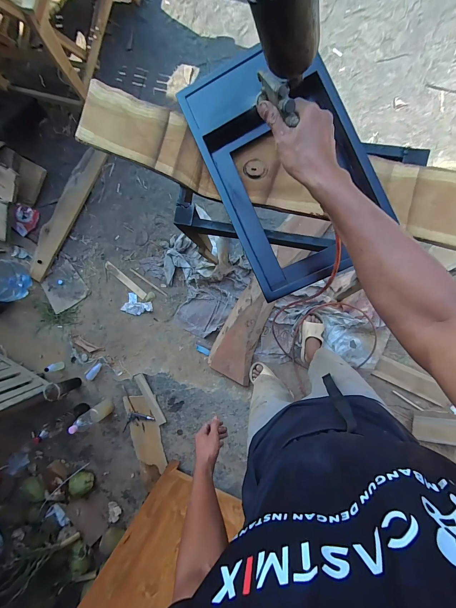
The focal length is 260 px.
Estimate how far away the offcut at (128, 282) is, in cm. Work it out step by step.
Endpoints: (105, 263), (145, 297)
Physical size ~ 30.5 cm
Apparent size = sqrt((145 - 105)**2 + (297 - 263)**2) = 52 px
Distance from the camera = focal length * physical size / apparent size = 260 * 30.5 / 52 = 152.5 cm
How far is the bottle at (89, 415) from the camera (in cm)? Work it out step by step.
Endpoints: (68, 432), (113, 403)
Physical size ~ 27.1 cm
Apparent size = sqrt((113 - 68)**2 + (432 - 403)**2) = 54 px
Distance from the camera = focal length * physical size / apparent size = 260 * 27.1 / 54 = 130.5 cm
